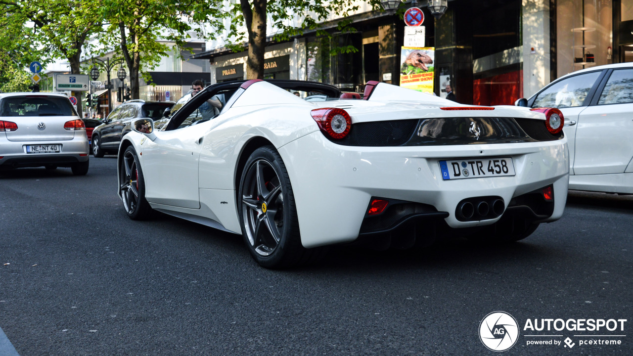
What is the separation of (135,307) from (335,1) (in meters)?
17.9

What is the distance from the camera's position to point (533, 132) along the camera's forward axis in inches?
161

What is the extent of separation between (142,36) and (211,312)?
986 inches

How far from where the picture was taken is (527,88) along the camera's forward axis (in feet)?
56.1

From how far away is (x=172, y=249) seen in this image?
16.0ft

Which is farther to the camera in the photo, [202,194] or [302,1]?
[302,1]

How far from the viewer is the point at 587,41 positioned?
15984 mm

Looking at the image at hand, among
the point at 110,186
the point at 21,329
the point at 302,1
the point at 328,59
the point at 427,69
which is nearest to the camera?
the point at 21,329

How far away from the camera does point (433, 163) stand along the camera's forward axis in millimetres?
3607

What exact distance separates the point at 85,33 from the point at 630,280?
33.5m

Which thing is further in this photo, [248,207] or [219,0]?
[219,0]

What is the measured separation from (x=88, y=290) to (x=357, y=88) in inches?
807

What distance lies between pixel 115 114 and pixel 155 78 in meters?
44.6

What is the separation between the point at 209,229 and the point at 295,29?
47.8ft

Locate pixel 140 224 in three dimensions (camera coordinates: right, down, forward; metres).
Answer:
(-1.64, 0.43, 6.08)

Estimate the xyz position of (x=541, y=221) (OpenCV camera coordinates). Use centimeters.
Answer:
(142, 27, 415)

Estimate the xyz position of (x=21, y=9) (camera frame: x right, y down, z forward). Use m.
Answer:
(-14.78, -8.44, 32.81)

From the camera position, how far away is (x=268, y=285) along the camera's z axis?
371cm

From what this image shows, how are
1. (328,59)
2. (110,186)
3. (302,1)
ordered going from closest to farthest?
(110,186) < (302,1) < (328,59)

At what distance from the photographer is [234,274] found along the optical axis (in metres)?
4.01

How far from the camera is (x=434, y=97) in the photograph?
490cm

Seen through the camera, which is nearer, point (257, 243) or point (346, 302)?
point (346, 302)

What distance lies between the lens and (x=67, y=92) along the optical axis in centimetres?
4353
